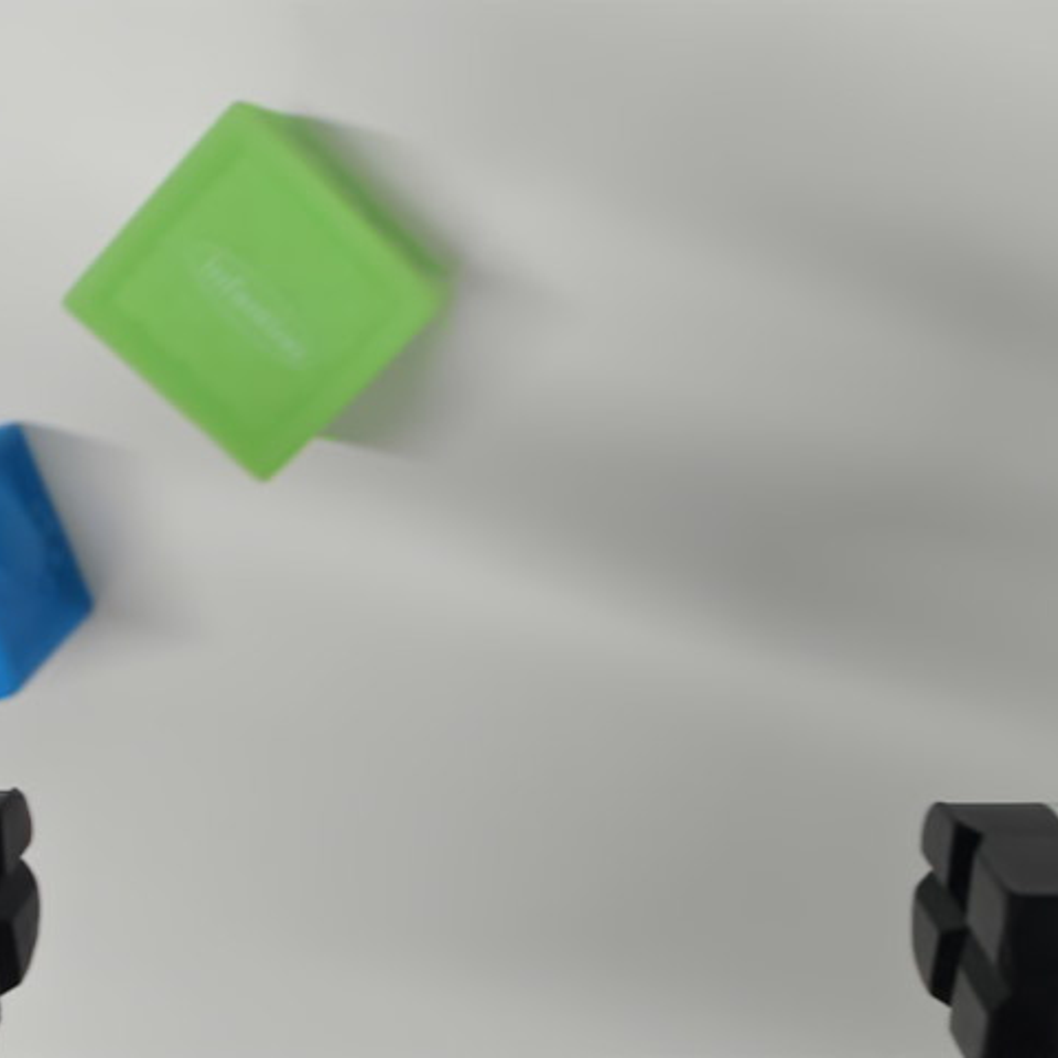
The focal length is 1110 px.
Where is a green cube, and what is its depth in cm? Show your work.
Pixel: (258, 292)
Edge pixels: (157, 192), (368, 383)
Apparent size = √((368 − 157)² + (383 − 192)²) = 285 px
True size ≈ 5.4 cm
Distance = focal length × true size ÷ apparent size = 1110 × 5.4 ÷ 285 = 21.0 cm
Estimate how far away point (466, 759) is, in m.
0.31
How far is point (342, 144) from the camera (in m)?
0.26
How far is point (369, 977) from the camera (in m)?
0.33
